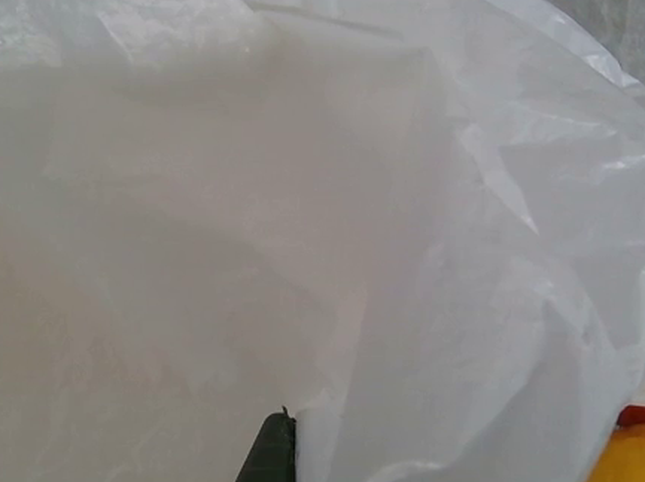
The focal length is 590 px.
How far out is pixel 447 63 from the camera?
0.250 metres

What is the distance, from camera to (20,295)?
186mm

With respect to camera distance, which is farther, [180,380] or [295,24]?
[295,24]

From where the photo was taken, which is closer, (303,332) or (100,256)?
(100,256)

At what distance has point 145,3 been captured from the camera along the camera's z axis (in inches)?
8.76

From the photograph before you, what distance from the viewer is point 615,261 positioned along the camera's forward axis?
23.7 centimetres

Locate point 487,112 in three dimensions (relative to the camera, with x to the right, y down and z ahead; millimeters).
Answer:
(67, -53, 243)

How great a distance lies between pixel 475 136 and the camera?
0.788 ft

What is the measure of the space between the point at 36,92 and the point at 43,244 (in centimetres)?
5.7

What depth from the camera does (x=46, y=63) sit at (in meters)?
0.206

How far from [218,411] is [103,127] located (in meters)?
0.117

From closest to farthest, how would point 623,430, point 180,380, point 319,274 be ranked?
point 180,380 < point 319,274 < point 623,430

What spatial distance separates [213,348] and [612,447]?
186 millimetres

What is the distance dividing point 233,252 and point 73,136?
0.075 meters

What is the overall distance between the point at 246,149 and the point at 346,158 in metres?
0.043

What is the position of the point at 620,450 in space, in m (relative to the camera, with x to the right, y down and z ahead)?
(0.133, 0.094, 0.267)

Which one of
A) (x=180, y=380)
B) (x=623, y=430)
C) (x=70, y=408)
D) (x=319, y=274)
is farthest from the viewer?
(x=623, y=430)

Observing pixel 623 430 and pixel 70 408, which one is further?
pixel 623 430

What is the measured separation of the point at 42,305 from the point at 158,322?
43 millimetres

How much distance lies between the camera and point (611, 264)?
23.7 cm

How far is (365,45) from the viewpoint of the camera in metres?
0.250

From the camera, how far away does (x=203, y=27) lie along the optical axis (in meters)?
0.233

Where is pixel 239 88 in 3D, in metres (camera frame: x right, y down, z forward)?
(-0.035, -0.064, 0.245)
